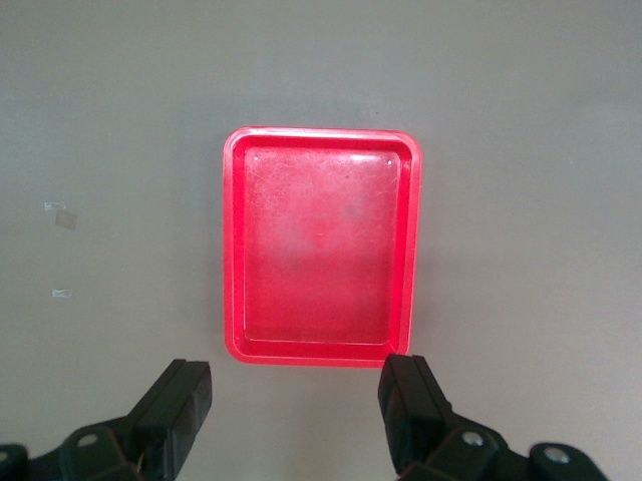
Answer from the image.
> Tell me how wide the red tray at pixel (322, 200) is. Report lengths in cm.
26.3 centimeters
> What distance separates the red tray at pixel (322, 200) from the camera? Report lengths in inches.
21.7 inches
